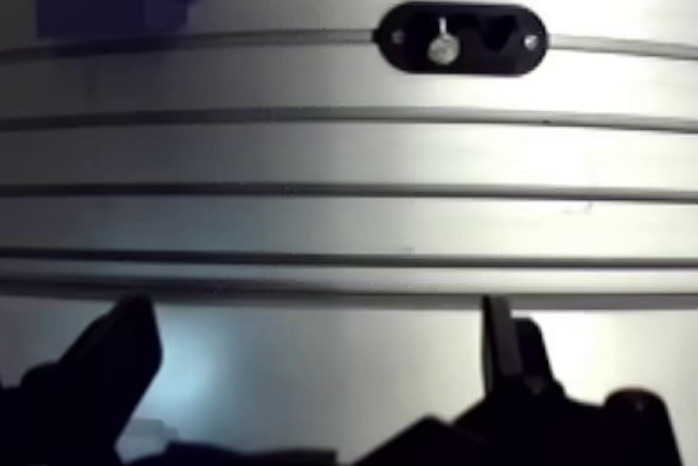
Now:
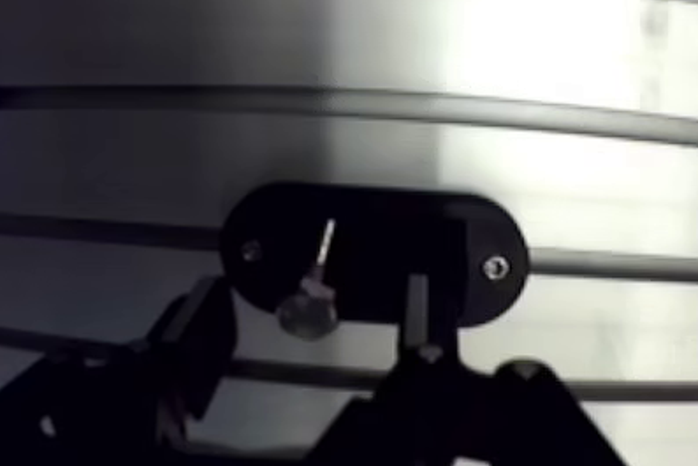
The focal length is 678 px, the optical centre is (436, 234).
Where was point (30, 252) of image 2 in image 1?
[244, 55]
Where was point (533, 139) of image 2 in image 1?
out of view
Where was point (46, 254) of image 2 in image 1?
[256, 55]
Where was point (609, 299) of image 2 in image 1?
[595, 64]
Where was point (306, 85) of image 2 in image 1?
out of view
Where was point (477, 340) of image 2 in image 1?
[523, 88]
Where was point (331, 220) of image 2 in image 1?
[445, 16]
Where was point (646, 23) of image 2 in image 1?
out of view
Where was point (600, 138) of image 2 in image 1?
out of view
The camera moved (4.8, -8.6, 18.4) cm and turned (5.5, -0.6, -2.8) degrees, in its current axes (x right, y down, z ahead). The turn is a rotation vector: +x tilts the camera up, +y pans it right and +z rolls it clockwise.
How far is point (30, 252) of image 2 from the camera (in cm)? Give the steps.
Match in image 1: (244, 55)
Lens distortion: too large to triangulate
Depth by eye ≈ 23.2 cm
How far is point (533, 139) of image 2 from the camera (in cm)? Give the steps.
Match in image 1: out of view, so can't triangulate
Depth by eye ≈ 22.2 cm
